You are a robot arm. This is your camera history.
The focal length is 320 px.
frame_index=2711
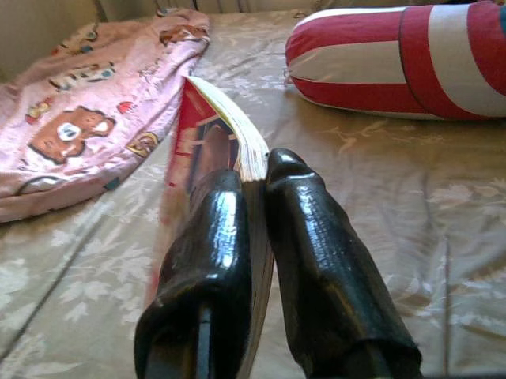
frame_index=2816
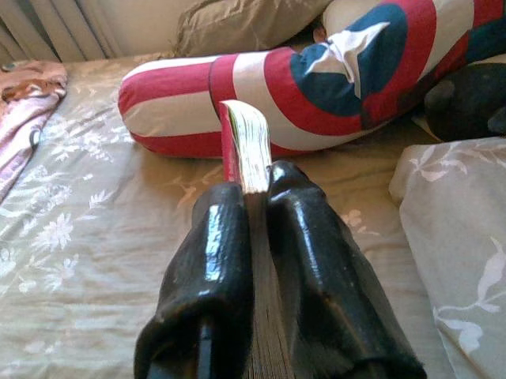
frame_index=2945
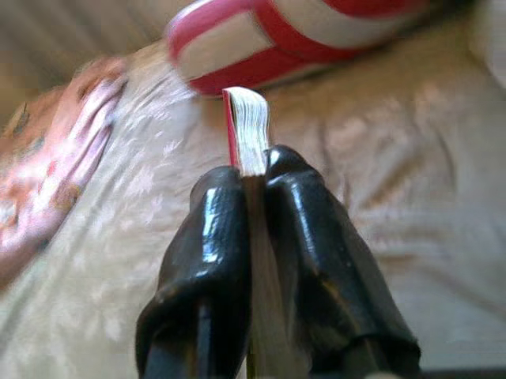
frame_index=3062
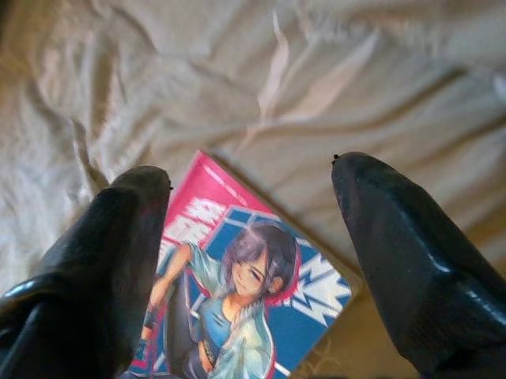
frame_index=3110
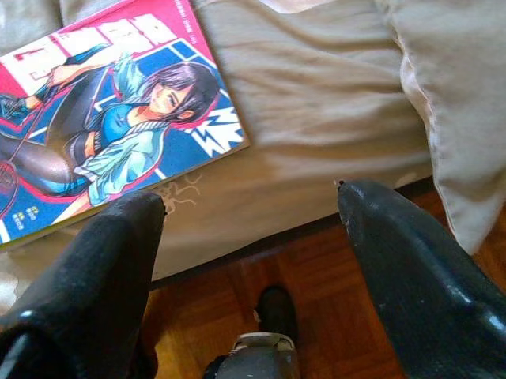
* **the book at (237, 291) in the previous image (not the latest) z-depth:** 7.8 inches
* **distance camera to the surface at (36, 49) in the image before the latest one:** 17.1 inches
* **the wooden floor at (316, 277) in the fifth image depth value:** 27.7 inches
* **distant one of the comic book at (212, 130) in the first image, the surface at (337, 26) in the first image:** the surface at (337, 26) in the first image
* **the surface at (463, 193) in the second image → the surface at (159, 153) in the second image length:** 21.9 inches
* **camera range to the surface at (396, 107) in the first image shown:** 24.5 inches
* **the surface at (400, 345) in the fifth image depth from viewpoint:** 2.8 inches
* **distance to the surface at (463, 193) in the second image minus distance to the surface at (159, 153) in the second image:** -10.4 inches
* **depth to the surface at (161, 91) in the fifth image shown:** 9.2 inches
